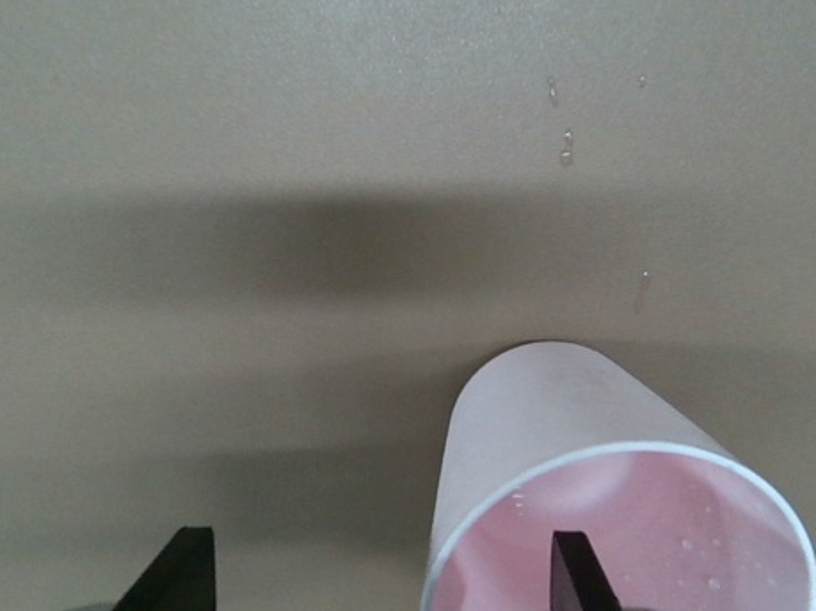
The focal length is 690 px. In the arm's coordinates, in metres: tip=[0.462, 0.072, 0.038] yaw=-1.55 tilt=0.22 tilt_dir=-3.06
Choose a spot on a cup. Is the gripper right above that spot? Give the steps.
Cup: pixel (560, 443)
Spot straight below the gripper: (390, 453)
Offset right in the image ≈ 0.036 m
Offset up in the image ≈ 0.041 m
Image right, in the arm's axes = (cos(yaw), sin(yaw)) = (cos(-1.55), sin(-1.55)) = (0.021, -1.000)
Image up, in the arm's axes = (-sin(yaw), cos(yaw)) = (1.000, 0.021)
Move = offset right × image right + offset up × image up = 0.036 × (0.021, -1.000) + 0.041 × (1.000, 0.021) = (0.042, -0.035) m
Goal = tip + move = (0.462, 0.072) + (0.042, -0.035) = (0.504, 0.037) m
Length of the move = √(0.042² + (-0.035)²) = 0.055 m
Lined up (within 0.02 m)? 0.055 ≥ 0.02, so no
